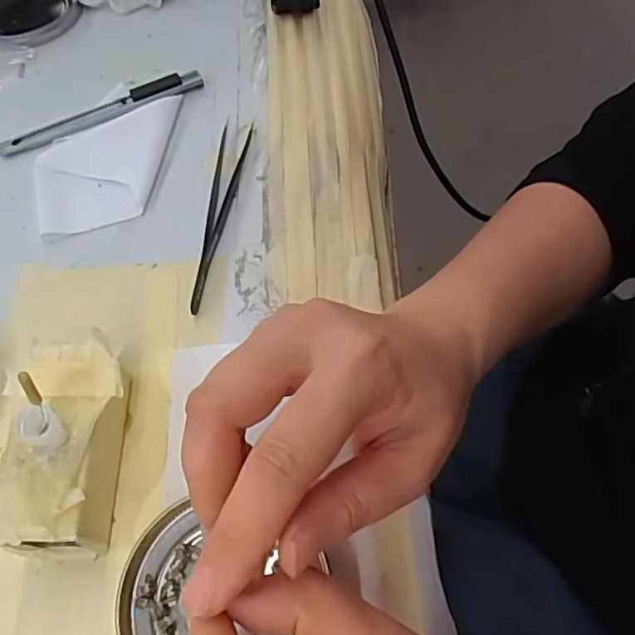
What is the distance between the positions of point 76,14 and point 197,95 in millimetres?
126

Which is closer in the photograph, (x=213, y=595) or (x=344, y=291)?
(x=213, y=595)

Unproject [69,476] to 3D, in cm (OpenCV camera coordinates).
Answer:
(-9.3, 5.9, 21.5)

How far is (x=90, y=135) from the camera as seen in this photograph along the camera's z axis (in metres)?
0.338

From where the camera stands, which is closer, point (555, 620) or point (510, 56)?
point (555, 620)

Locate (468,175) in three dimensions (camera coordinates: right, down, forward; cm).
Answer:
(43.6, -41.0, 166.1)

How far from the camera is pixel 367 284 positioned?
0.288 meters

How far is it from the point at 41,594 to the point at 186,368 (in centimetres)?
10.7

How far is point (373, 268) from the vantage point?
0.956 ft

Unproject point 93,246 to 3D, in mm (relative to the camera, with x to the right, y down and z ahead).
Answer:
(-120, -38, 308)

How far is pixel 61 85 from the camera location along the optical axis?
36.2cm

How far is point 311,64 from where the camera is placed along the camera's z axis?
354 mm

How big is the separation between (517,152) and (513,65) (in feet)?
0.789

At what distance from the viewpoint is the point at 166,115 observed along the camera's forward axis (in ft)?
1.128

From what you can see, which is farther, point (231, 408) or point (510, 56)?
point (510, 56)

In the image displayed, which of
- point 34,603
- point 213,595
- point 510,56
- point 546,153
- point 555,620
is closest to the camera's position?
point 213,595

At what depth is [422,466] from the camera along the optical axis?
0.187 m

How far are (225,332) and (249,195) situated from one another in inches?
3.30

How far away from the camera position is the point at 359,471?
178 millimetres

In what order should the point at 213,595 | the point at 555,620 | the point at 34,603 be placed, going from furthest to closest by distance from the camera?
the point at 555,620 → the point at 34,603 → the point at 213,595

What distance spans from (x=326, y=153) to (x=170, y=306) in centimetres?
12.3

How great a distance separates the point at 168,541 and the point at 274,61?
0.913ft

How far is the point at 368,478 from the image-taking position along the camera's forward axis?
17.7 cm
